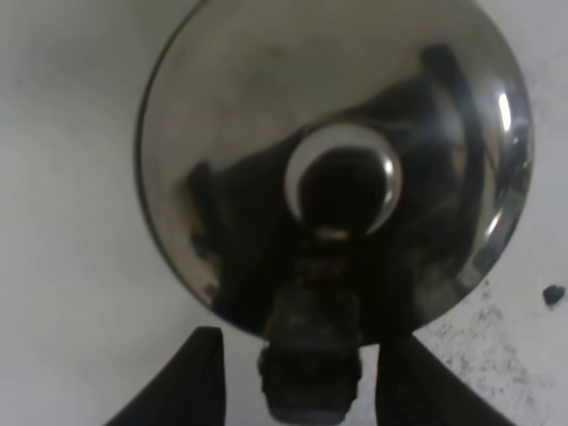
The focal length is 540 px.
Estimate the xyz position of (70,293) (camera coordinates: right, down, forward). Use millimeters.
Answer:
(-80, 28, 198)

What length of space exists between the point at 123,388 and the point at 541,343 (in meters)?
0.15

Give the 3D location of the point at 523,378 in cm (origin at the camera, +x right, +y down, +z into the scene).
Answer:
(8.6, 5.9, 20.0)

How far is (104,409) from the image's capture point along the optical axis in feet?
0.67

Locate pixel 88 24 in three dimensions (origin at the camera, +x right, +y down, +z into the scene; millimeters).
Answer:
(-67, -65, 182)

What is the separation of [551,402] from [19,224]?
205mm

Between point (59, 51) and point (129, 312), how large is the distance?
94mm

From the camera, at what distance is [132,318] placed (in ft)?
0.65

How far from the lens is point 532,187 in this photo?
189mm

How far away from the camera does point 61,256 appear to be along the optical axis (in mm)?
196

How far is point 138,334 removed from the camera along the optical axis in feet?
0.66

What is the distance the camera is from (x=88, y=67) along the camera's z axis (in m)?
0.18

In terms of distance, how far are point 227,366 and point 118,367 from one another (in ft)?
0.13

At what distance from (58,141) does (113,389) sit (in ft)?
0.31

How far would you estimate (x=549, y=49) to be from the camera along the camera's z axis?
181mm

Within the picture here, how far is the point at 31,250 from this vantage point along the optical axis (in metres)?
0.20

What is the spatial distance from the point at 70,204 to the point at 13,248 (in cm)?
2.7

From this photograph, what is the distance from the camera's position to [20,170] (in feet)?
0.63
